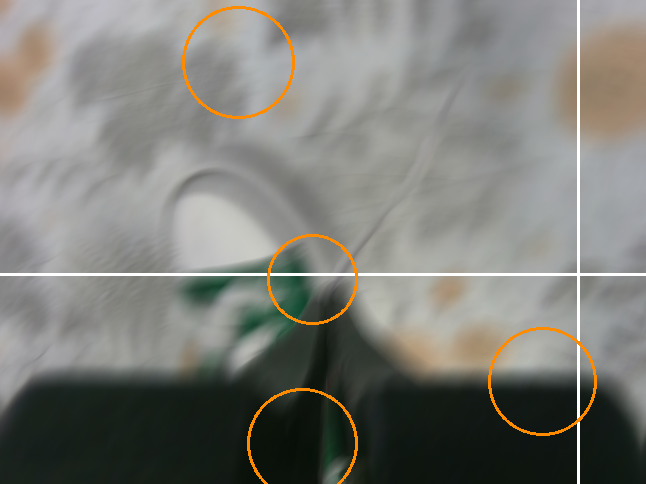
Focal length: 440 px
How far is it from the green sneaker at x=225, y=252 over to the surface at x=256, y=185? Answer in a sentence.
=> They're about 4 cm apart.
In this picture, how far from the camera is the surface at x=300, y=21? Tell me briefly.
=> Around 22 cm.
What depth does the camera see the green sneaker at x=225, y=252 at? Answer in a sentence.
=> It's roughly 22 cm from the lens.
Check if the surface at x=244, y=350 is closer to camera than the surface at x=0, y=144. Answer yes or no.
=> Yes
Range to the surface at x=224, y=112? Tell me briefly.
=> Somewhere near 25 cm.
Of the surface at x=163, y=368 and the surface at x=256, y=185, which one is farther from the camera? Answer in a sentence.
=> That's the surface at x=163, y=368.
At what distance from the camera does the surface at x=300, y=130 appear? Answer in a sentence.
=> It's roughly 24 cm from the lens.
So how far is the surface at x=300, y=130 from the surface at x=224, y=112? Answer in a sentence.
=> It comes to 5 cm.
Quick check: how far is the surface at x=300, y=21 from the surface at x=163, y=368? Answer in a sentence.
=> The distance is about 26 cm.
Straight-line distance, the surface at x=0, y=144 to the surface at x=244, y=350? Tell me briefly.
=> Estimated: 25 cm.
